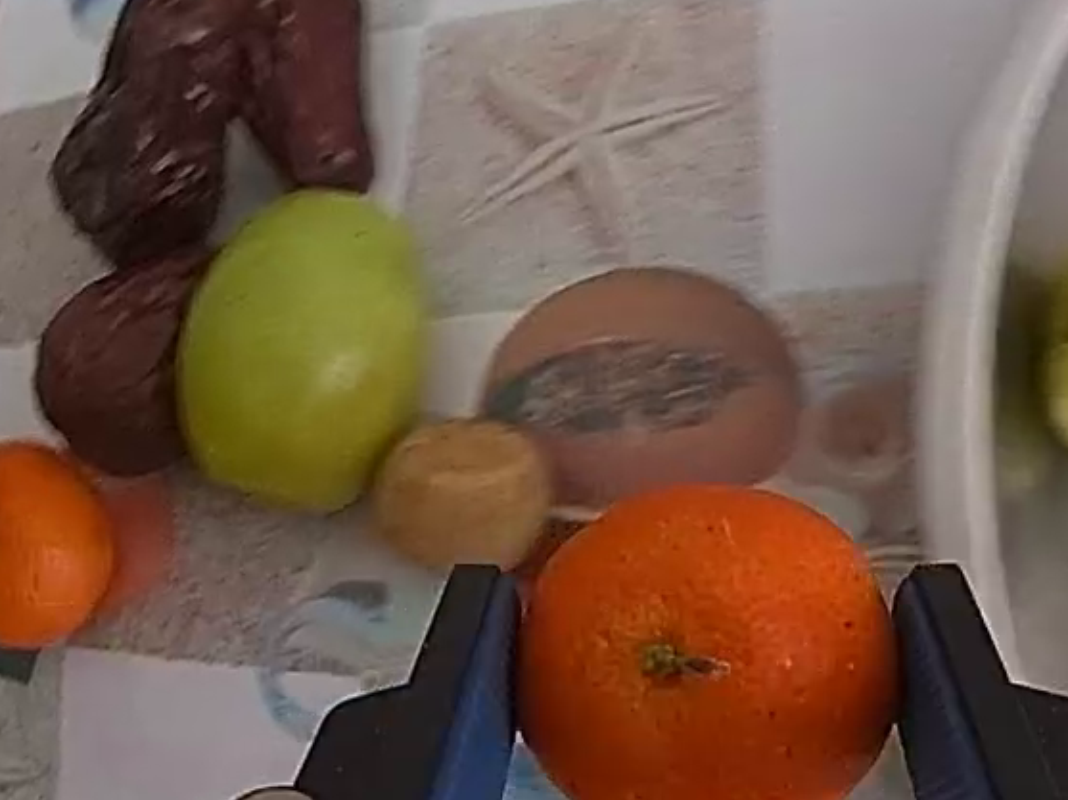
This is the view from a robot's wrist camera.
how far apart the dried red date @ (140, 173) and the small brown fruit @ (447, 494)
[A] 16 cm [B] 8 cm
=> [B]
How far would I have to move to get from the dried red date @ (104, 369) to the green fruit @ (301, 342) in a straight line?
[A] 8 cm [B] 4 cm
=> [B]
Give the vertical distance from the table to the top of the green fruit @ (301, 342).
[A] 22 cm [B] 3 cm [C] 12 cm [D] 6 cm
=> [B]
